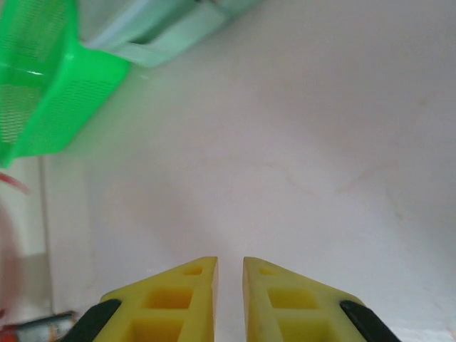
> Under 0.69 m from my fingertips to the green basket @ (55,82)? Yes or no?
yes
